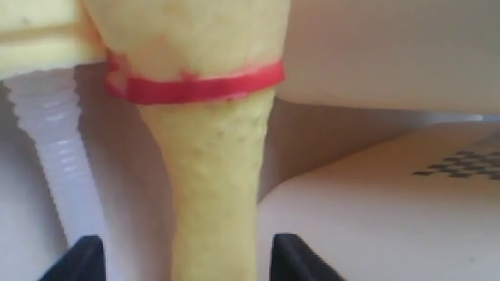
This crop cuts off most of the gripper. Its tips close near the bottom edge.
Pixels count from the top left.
fingertip-to-ribbed white stem located at column 43, row 96 lateral offset: left: 37 millimetres
forward gap from fingertips along the tool axis to the ribbed white stem located at column 43, row 96: 18 millimetres
